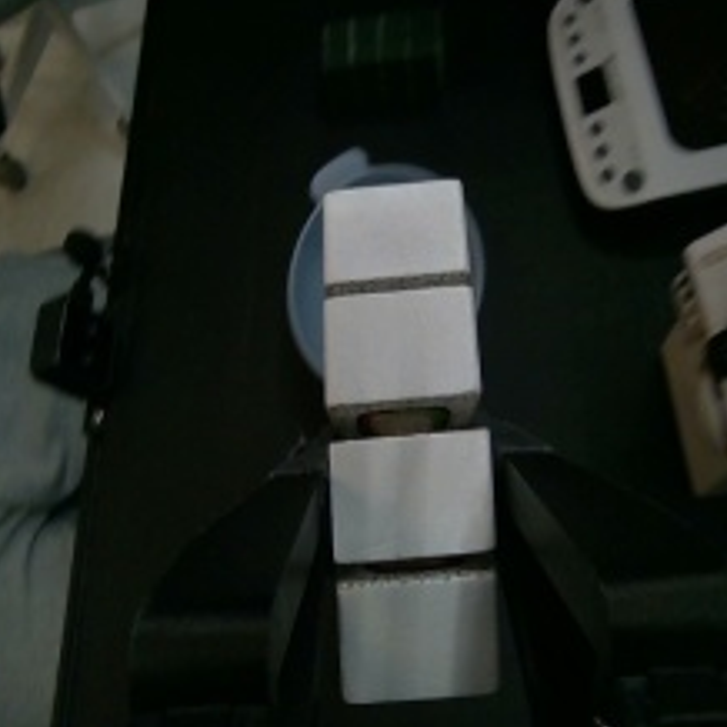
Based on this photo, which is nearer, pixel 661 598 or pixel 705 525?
pixel 661 598

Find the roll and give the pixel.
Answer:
(401, 358)

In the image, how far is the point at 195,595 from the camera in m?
0.075

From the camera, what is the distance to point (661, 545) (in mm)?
78

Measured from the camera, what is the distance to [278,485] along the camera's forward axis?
0.351ft

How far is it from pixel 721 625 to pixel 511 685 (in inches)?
9.06

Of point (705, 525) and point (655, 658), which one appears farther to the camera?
point (705, 525)

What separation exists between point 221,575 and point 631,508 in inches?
2.70

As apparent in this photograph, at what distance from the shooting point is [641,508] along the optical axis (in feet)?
0.288

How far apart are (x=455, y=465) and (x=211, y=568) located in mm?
52

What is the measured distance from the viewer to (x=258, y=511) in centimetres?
9.7

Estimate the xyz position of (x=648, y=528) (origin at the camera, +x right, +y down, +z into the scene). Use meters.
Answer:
(0.046, 0.020, 0.082)

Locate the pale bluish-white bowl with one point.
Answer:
[311, 278]

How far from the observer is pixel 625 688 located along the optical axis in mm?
69

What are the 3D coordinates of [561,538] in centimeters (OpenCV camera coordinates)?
(3.3, 2.2, 8.5)

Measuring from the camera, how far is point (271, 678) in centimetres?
7.0

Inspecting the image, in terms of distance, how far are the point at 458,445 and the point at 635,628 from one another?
4.7 centimetres

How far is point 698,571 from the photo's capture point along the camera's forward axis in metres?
0.072

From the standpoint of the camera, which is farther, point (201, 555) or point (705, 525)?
point (705, 525)
